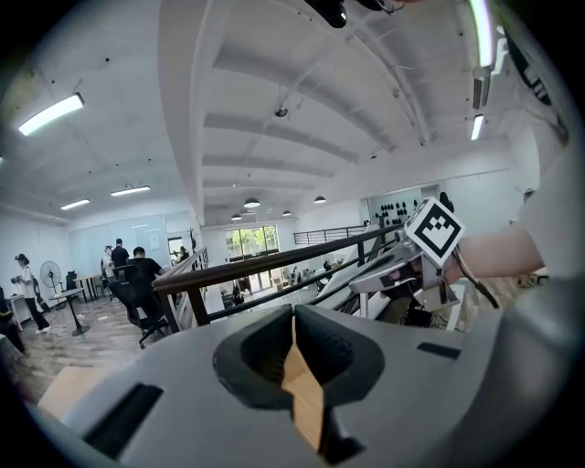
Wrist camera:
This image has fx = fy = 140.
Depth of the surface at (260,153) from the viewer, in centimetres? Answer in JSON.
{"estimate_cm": 411.1}
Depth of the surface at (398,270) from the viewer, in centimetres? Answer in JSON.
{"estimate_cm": 17.8}
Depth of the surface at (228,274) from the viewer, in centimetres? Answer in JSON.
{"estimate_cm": 63.2}
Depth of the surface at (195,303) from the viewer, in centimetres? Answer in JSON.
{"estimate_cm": 53.7}
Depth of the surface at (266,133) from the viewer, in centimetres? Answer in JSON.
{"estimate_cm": 307.1}
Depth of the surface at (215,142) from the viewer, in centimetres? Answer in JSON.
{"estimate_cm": 304.7}
